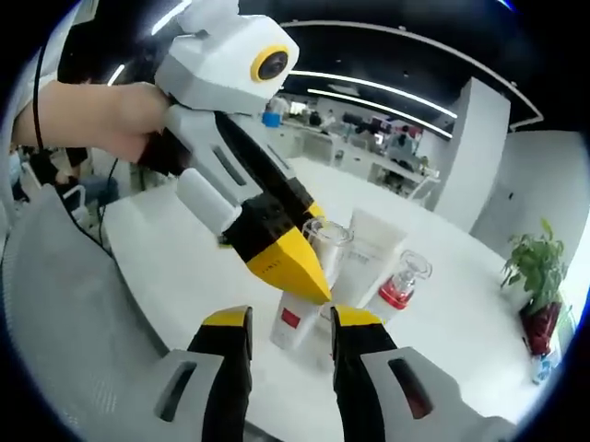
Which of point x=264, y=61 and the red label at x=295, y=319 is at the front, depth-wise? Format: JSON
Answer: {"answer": "point x=264, y=61"}
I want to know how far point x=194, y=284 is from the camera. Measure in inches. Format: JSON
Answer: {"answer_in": 11.0}
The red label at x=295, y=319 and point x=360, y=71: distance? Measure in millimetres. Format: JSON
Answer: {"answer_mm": 4849}
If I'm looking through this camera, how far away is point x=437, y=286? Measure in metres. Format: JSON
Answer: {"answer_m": 0.381}
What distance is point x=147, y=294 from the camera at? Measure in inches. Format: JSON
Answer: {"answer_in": 9.1}
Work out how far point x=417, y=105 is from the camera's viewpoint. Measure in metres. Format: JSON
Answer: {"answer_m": 3.569}
